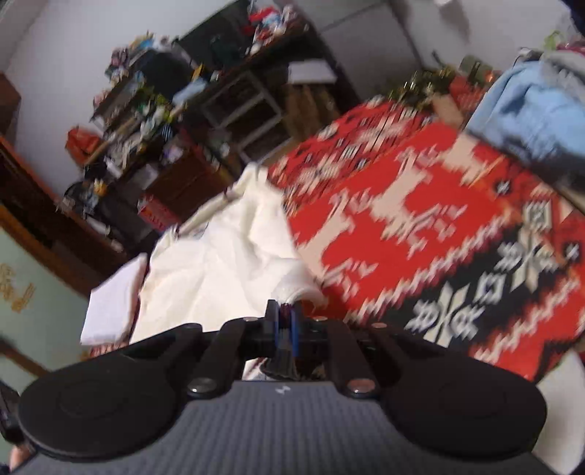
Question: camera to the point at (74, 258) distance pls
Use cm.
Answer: Approximately 239.8 centimetres

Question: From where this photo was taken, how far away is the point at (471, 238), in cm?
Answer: Approximately 20.3 centimetres

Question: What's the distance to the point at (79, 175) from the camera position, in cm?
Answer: Approximately 193.6 centimetres

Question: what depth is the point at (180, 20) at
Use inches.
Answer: Approximately 53.0 inches

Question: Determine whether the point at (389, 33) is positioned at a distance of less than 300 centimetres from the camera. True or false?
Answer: True

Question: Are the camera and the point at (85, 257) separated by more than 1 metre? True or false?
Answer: True

